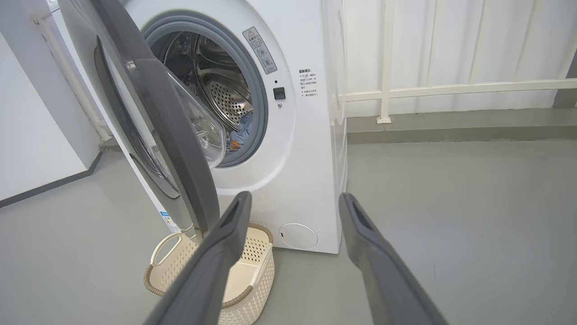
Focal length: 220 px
Is it more than 24 inches from the camera to the point at (x=354, y=163)? (yes/no)
Answer: Yes.
Not the pixel distance, the real one: how far is the point at (x=354, y=163) from the point at (x=276, y=108), in inches?
Answer: A straight line from the point at (x=354, y=163) to the point at (x=276, y=108) would be 26.5 inches long.
What's the z-distance of the point at (x=115, y=192) from the camera, in inches?
Answer: In this image, the depth of the point at (x=115, y=192) is roughly 45.7 inches.
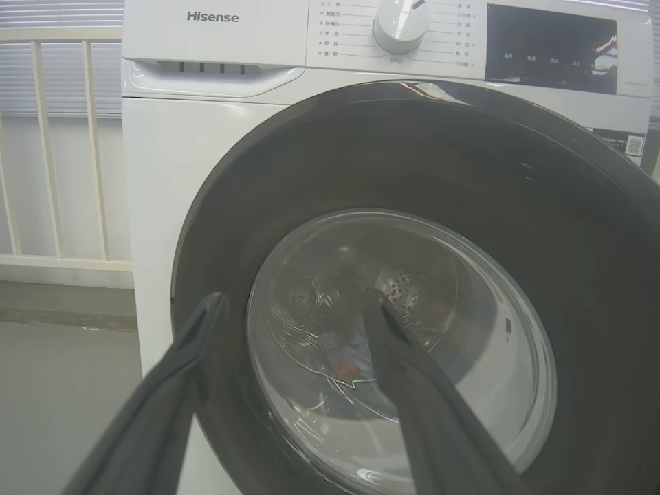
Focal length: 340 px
Is it more than 20 inches from the camera to the point at (x=92, y=300)? (yes/no)
Answer: Yes.
Not the pixel distance, the real one: how far is the point at (x=38, y=397) from the point at (x=193, y=32), in inches?
Answer: A straight line from the point at (x=38, y=397) to the point at (x=193, y=32) would be 36.3 inches long.
What's the z-distance of the point at (x=51, y=311) from the camera, in inches?
Answer: In this image, the depth of the point at (x=51, y=311) is roughly 38.7 inches.
